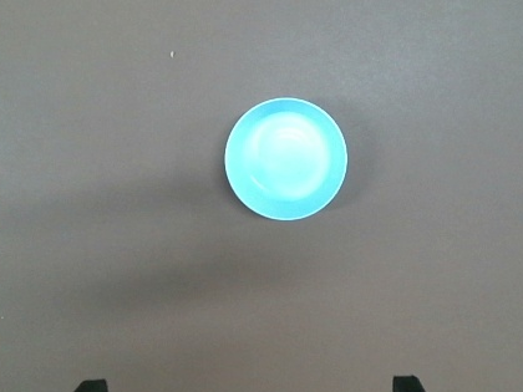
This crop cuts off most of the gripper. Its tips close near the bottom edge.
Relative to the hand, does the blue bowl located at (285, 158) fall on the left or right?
right
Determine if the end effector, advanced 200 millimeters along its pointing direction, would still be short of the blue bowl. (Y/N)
Y
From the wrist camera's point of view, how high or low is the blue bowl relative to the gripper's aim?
up 74 millimeters
